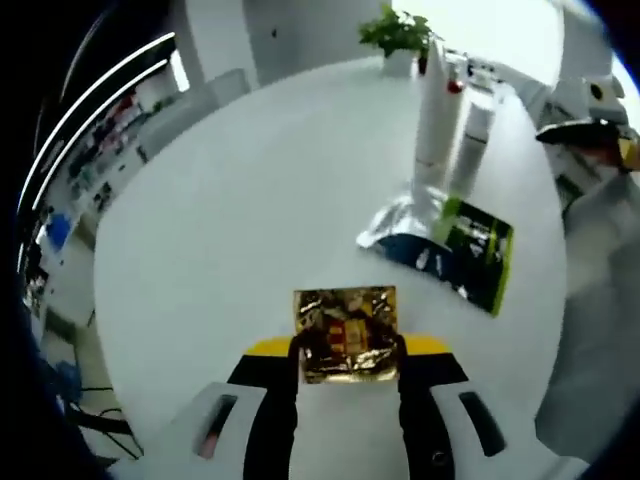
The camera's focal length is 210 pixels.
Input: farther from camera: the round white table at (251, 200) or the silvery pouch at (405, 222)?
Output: the round white table
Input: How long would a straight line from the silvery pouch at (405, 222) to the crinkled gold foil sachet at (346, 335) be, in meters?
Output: 0.140 m
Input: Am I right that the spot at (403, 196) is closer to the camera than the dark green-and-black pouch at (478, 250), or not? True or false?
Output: false
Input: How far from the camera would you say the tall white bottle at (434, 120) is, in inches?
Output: 6.9 in
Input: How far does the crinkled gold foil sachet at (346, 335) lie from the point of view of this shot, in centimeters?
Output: 12.2 cm
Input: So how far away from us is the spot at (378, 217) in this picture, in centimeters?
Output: 22.5 cm
